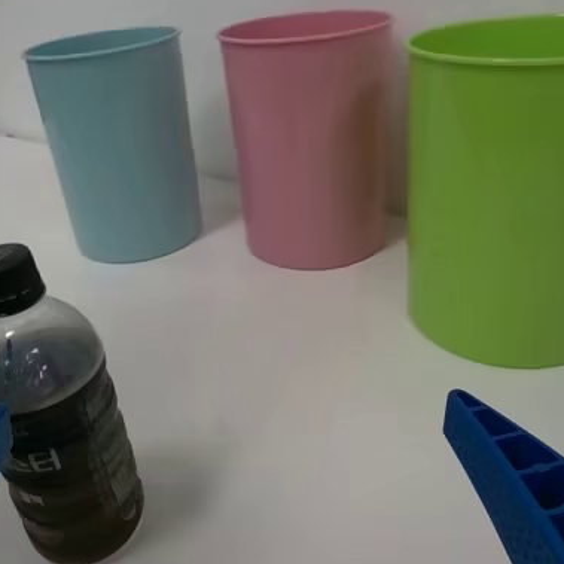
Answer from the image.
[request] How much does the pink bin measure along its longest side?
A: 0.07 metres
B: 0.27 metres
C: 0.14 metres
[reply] B: 0.27 metres
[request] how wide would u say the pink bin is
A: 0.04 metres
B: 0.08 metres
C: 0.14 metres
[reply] C: 0.14 metres
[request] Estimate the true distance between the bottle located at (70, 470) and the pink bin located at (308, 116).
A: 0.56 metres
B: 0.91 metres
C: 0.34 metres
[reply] C: 0.34 metres
